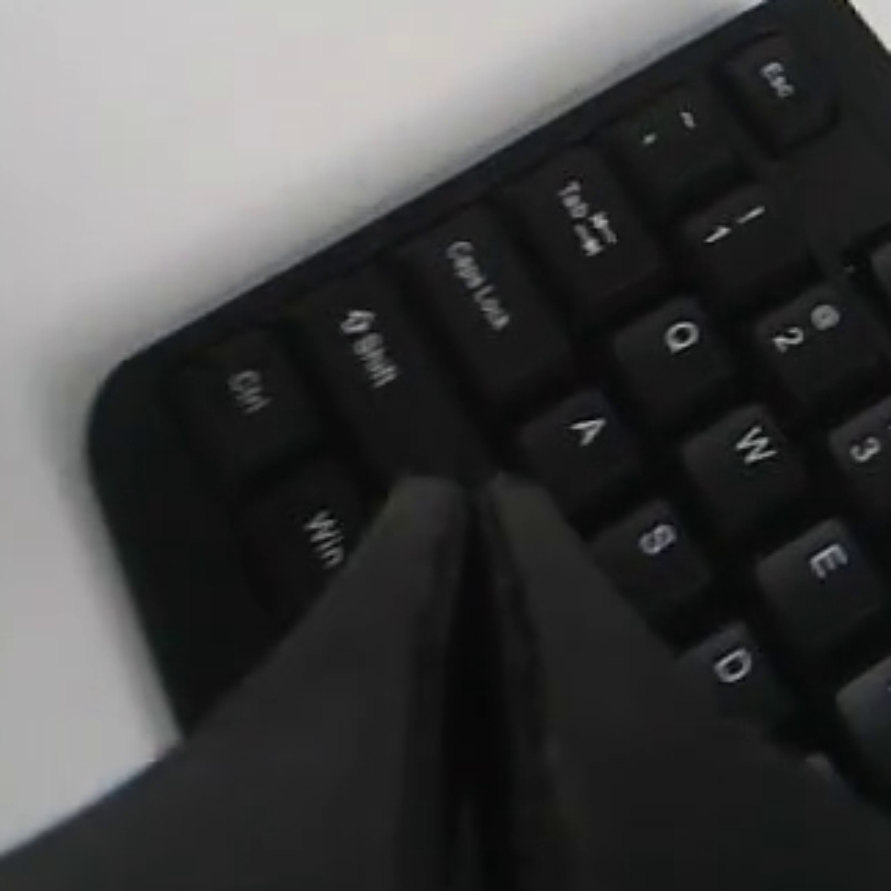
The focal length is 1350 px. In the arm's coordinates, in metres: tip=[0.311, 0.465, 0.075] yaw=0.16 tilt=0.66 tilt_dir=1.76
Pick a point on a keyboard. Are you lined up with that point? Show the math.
Keyboard: pixel (732, 306)
Spot straight below the gripper: (463, 667)
Error right in the image ~ 0.041 m
Error up in the image ~ 0.051 m
Image right, in the arm's axes = (cos(yaw), sin(yaw)) = (cos(0.16), sin(0.16)) = (0.987, 0.159)
Image up, in the arm's axes = (-sin(yaw), cos(yaw)) = (-0.159, 0.987)
Move = error right * image right + error up * image up = 0.041 * (0.987, 0.159) + 0.051 * (-0.159, 0.987) = (0.032, 0.057) m
Goal = tip + move = (0.311, 0.465) + (0.032, 0.057) = (0.343, 0.522) m
Length of the move = sqrt(0.032**2 + 0.057**2) = 0.065 m
Lined up (within 0.02 m)? 0.065 >= 0.02, so no
